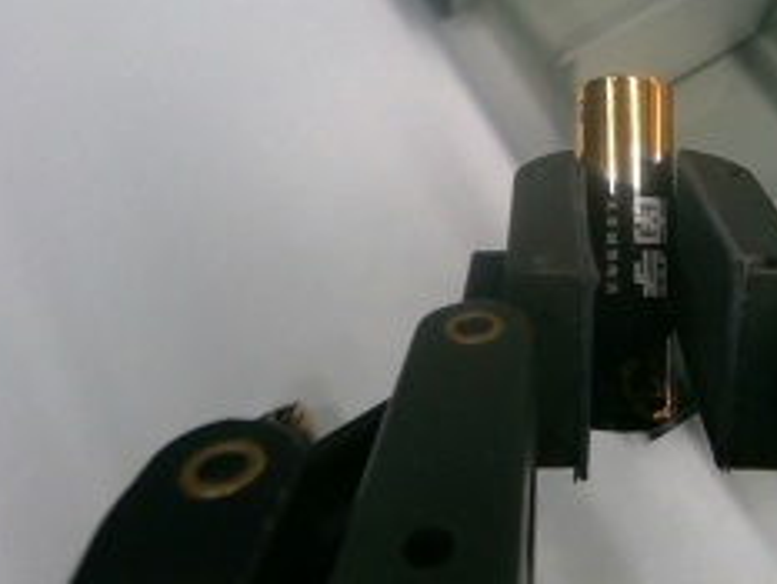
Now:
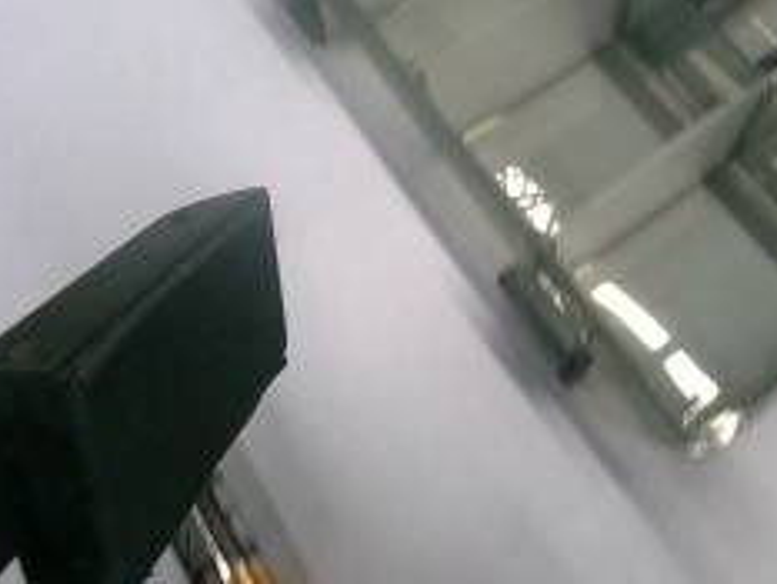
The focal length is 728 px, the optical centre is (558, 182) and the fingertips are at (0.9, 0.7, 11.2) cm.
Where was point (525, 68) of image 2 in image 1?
[667, 59]
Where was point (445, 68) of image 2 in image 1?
[593, 56]
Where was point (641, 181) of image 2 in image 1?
out of view
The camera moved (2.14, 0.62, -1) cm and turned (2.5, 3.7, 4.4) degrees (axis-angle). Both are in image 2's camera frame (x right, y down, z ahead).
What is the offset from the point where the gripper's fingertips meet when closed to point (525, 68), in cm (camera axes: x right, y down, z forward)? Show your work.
Match in image 1: (667, 59)
Lens distortion: small
Without the rotation = (667, 59) rotated by (-2.5, -3.7, -4.4) degrees = (610, 86)
Parallax in x = 610 - 525 = 85 px
Pixels from centre = 610 - 558 = 52 px
Depth = (focal length * move right - pixels from centre * move ahead) / parallax = (728 * 2.14 - 52 * (-1)) / 85 = (1557.92 - (-52)) / 85 = 1609.92 / 85 = 18.9 cm
Right of the camera = (x - centre x) * depth / focal length = (525 - 558) * 18.9 / 728 = -0.9 cm
Down from the camera = (y - centre y) * depth / focal length = (68 - 182) * 18.9 / 728 = -3.0 cm
Offset = (right, down, depth) - fingertips = (-0.9, -3.0, 18.9) - (0.9, 0.7, 11.2) = (-1.8, -3.7, 7.7) cm
If I closed now, would that point be between the fingertips? no
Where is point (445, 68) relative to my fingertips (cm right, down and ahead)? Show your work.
Match in image 1: (593, 56)
Lens distortion: small
Without the rotation = (593, 56) rotated by (-2.5, -3.7, -4.4) degrees = (537, 88)
Parallax in x = 537 - 445 = 92 px
Pixels from centre = 537 - 558 = -21 px
Depth = (focal length * move right - pixels from centre * move ahead) / parallax = (728 * 2.14 - (-21) * (-1)) / 92 = (1557.92 - 21) / 92 = 1536.92 / 92 = 16.7 cm
Right of the camera = (x - centre x) * depth / focal length = (445 - 558) * 16.7 / 728 = -2.6 cm
Down from the camera = (y - centre y) * depth / focal length = (68 - 182) * 16.7 / 728 = -2.6 cm
Offset = (right, down, depth) - fingertips = (-2.6, -2.6, 16.7) - (0.9, 0.7, 11.2) = (-3.5, -3.3, 5.5) cm
If I closed now, would that point be between the fingertips? no
